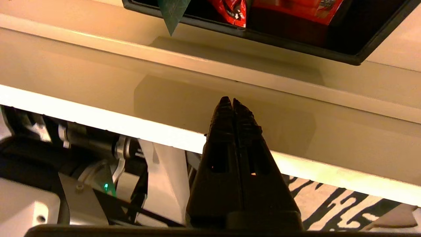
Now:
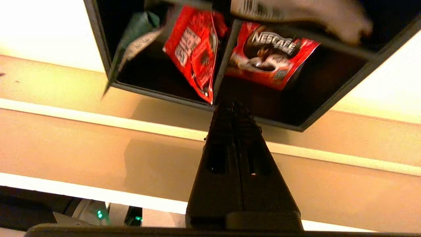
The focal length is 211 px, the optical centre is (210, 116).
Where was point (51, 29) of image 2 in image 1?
out of view
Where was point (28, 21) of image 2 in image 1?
out of view
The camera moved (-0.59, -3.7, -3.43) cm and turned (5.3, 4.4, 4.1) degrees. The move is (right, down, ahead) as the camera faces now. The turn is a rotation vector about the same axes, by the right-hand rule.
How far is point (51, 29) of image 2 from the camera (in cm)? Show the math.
In image 1: out of view, so can't triangulate
Depth by eye ≈ 21.2 cm
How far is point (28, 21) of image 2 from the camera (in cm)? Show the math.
In image 1: out of view, so can't triangulate
Depth by eye ≈ 20.8 cm
